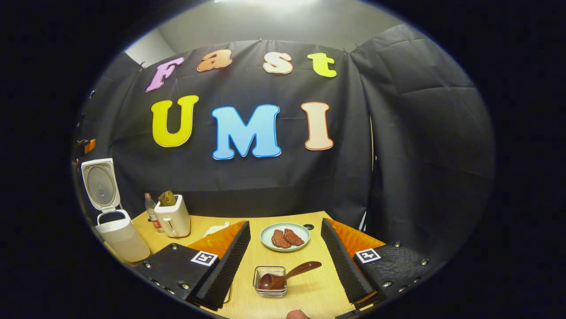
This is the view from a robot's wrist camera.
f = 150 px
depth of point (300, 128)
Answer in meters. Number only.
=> 0.749
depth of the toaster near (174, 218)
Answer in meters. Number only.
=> 0.421
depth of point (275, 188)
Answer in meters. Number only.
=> 0.743
